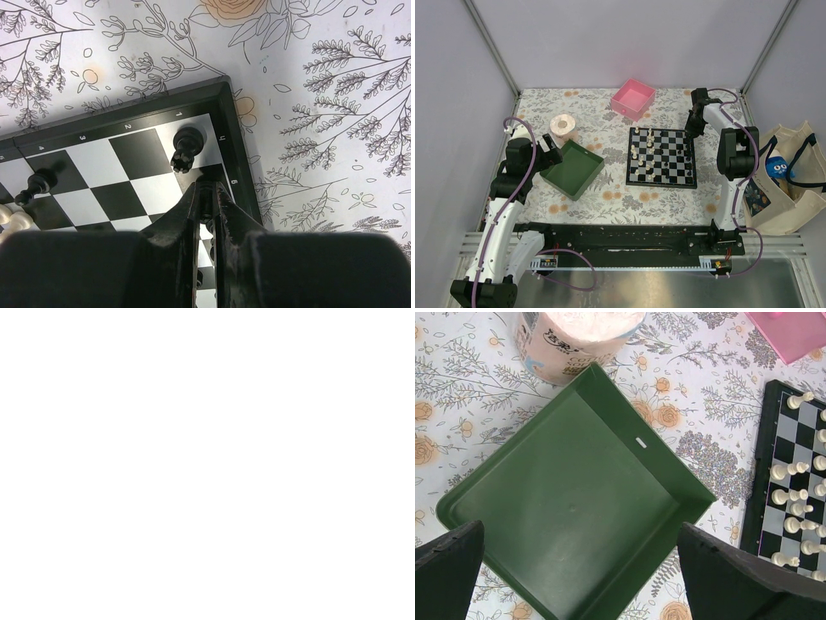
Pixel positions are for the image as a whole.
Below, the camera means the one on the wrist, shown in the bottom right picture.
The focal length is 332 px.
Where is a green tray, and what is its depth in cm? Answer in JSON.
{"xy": [564, 474], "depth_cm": 35.3}
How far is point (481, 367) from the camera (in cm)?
34.3
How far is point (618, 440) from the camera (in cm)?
37.6
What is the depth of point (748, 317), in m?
0.458
